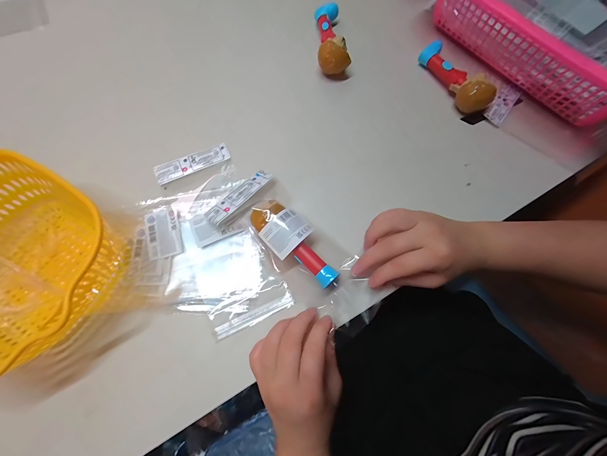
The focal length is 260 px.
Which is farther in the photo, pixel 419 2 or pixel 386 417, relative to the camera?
pixel 386 417

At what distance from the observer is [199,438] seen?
529mm

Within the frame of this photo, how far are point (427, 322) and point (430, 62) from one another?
594 millimetres

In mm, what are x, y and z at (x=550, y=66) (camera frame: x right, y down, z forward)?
(318, -208, 338)

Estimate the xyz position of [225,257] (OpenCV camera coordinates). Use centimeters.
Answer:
(-9.4, 3.6, 31.7)

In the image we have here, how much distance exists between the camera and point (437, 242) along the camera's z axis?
0.849 feet

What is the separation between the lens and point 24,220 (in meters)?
0.320

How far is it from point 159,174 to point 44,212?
0.143m

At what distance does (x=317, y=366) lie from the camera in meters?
0.237

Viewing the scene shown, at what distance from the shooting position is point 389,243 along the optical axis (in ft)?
0.903

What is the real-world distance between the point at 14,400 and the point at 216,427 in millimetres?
339

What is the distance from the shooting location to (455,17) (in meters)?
0.382

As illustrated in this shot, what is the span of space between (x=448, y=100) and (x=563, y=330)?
0.797m

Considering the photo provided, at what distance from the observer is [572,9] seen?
1.358ft

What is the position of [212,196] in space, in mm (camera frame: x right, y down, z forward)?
(-118, -41, 341)

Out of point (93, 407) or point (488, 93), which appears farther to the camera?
point (488, 93)

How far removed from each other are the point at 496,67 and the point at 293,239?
1.348 feet

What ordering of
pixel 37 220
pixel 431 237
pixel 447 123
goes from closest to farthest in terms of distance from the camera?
pixel 431 237 < pixel 37 220 < pixel 447 123

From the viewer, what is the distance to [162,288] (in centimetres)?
30.8

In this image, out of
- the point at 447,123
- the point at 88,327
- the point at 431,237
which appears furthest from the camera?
the point at 447,123

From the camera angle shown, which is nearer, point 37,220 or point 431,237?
point 431,237

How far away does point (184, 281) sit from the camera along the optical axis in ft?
1.020

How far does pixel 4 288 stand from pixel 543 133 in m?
0.730
